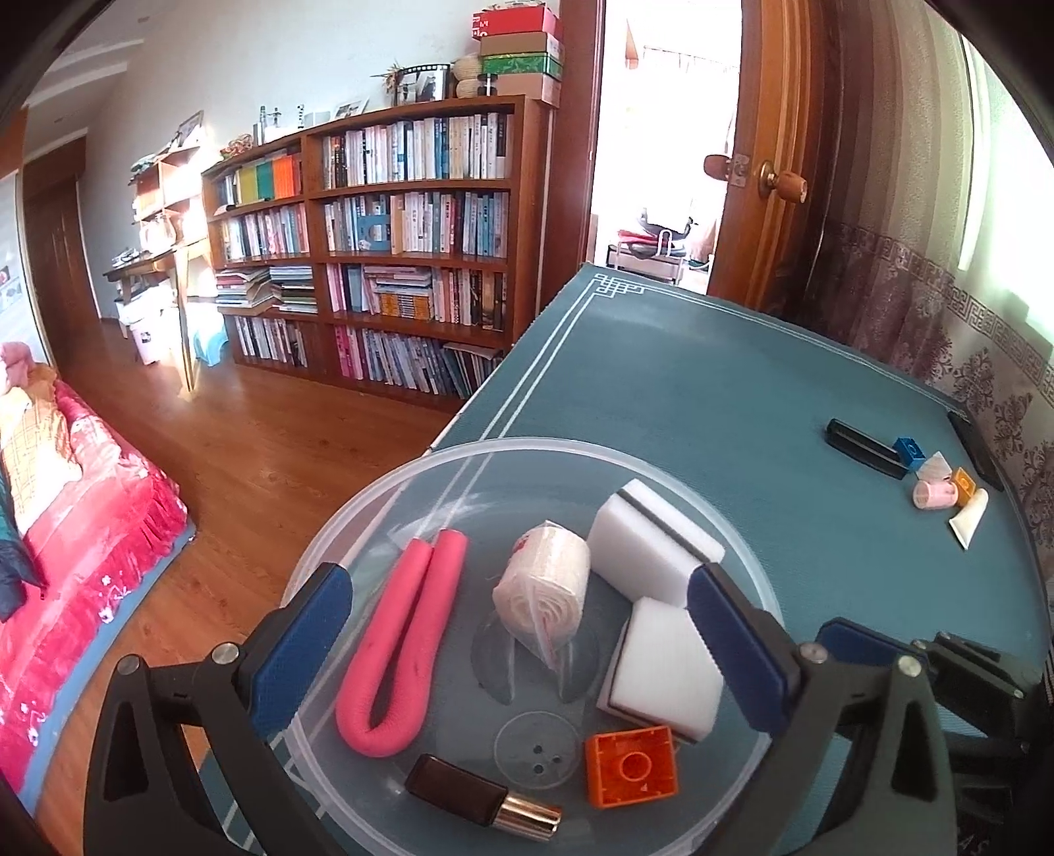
[request] For an observer way out past the gauze roll and the black comb, facing the camera, which would be the foreground object, the gauze roll or the black comb?
[reply] The black comb
[request] Which way should I slide the crop box to centre the black comb, right or left?
[reply] Right
[request] If a scanner bar swept this photo starting at its right side, which would it pass over sooner, the orange brick near 634,767 or the folded pink foam tube?
[reply] The orange brick
[request] If the folded pink foam tube were moved slightly leftward in the frame, would it get farther from the black comb in the image?
[reply] Yes
[request] When a scanner sweeps this picture from top to bottom, does it reach the gauze roll later than the orange brick near 634,767?
[reply] No
